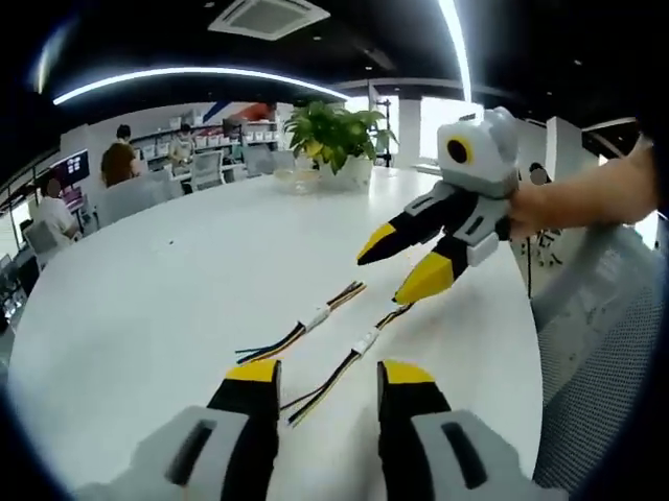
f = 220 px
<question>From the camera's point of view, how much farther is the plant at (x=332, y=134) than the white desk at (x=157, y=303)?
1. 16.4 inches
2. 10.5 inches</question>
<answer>1</answer>
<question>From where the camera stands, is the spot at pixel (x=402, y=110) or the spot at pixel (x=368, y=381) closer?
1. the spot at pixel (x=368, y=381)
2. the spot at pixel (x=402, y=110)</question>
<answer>1</answer>
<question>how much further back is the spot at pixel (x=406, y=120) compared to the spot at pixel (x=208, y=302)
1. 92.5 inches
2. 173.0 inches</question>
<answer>2</answer>
